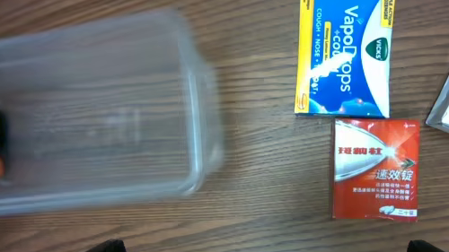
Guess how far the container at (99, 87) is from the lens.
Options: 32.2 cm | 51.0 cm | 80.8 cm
32.2 cm
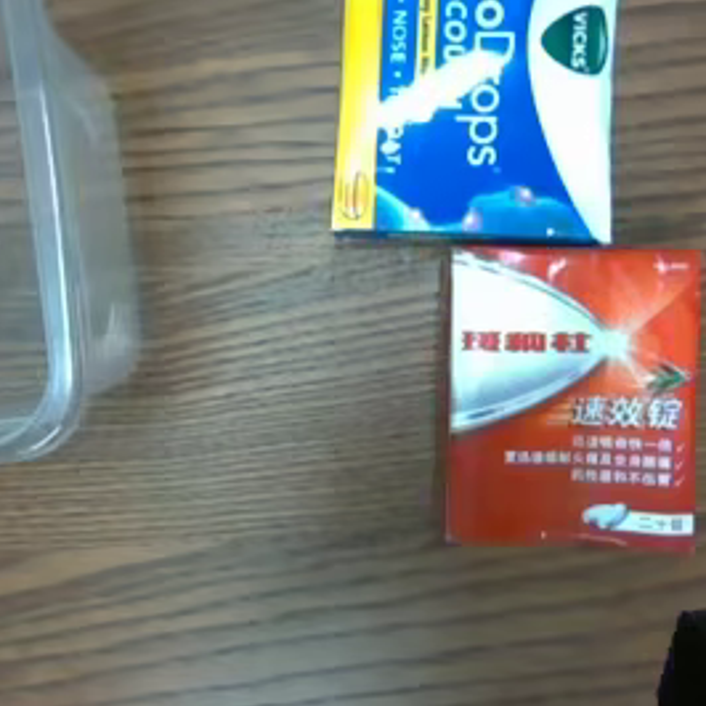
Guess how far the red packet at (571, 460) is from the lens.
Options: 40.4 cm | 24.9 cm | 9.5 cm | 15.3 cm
24.9 cm
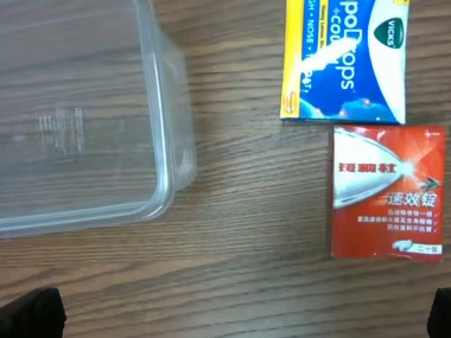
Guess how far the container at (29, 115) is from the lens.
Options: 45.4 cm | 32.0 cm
32.0 cm
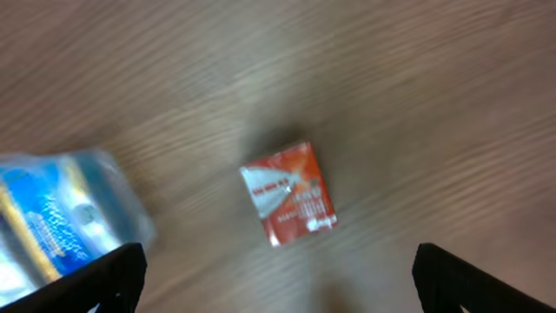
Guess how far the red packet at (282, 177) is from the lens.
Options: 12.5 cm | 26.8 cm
26.8 cm
